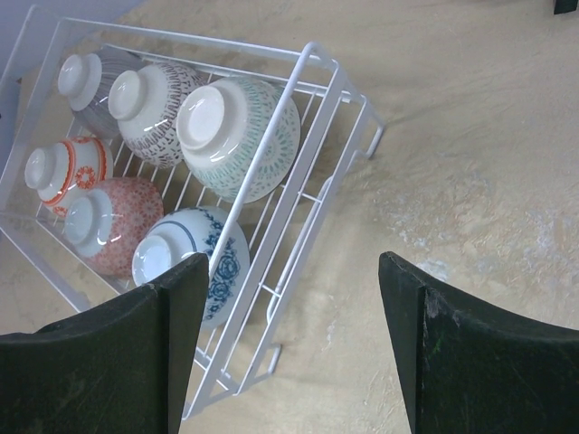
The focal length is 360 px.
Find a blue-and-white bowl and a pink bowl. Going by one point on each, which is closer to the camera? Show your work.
Blue-and-white bowl: at (190, 231), depth ≈ 29.5 cm
Pink bowl: at (107, 221), depth ≈ 34.2 cm
Comparison: 29.5 < 34.2
Closer to the camera: blue-and-white bowl
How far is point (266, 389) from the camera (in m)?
0.34
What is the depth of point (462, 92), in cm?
28.6
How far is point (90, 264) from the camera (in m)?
0.36
